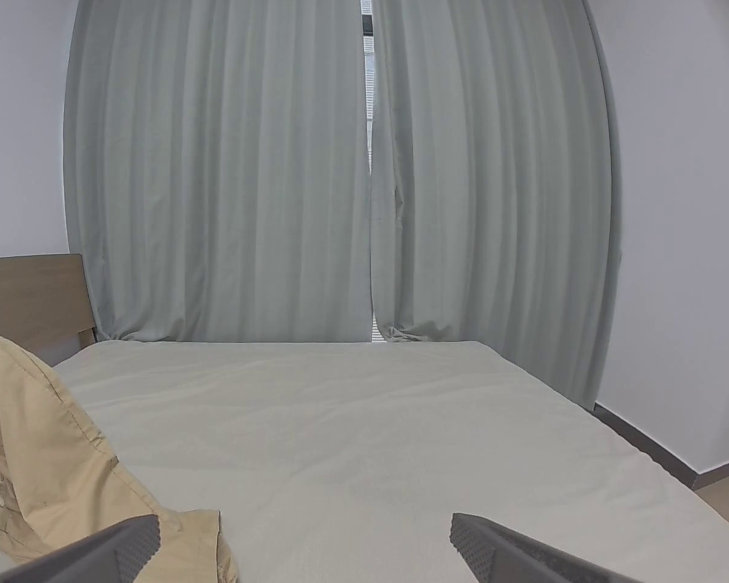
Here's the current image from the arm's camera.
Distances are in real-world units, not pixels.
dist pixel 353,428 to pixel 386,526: 298 mm.
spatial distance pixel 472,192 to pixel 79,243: 1900 mm.
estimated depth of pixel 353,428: 664 mm.
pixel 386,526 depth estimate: 374 mm.
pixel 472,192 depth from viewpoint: 1455 mm.
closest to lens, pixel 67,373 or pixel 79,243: Pixel 67,373.
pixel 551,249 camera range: 1489 mm.
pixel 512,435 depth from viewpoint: 657 mm.
